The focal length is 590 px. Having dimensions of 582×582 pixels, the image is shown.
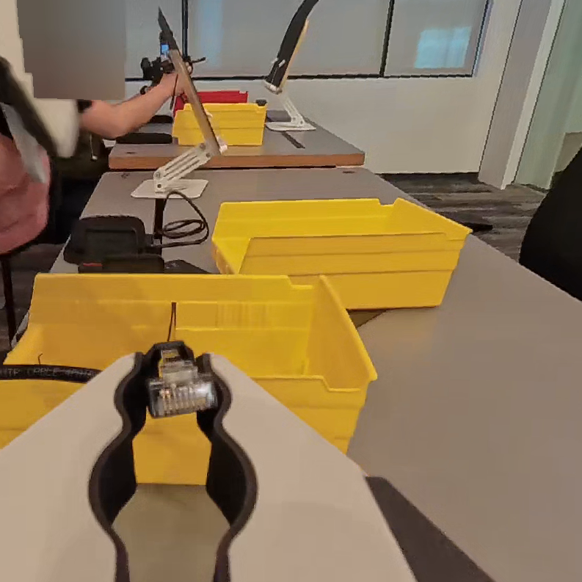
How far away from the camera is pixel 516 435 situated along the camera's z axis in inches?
21.77

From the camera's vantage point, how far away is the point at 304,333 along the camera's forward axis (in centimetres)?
60.2

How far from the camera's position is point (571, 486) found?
488 millimetres

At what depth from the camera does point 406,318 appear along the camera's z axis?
81.3 centimetres

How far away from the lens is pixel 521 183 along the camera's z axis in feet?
18.19

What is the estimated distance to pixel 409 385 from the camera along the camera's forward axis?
0.63 metres

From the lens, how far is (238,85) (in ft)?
16.73

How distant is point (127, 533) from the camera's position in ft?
1.22

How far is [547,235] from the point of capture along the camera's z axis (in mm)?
1470
